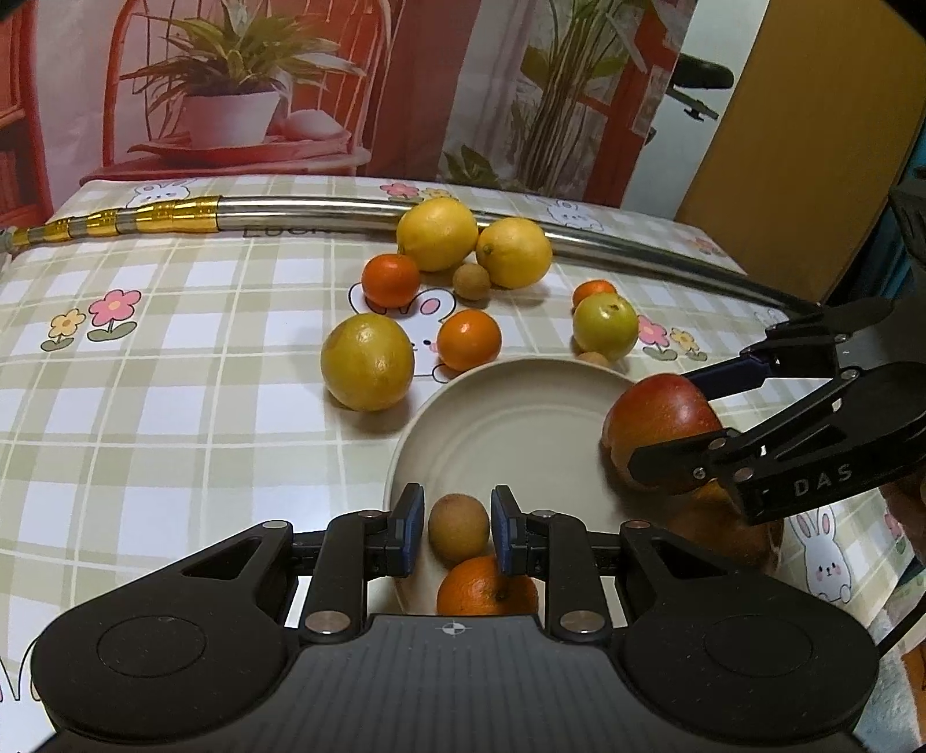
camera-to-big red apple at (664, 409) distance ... 0.190 m
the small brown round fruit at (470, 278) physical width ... 0.026 m
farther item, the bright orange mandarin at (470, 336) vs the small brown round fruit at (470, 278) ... the small brown round fruit
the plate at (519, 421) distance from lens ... 0.230 m
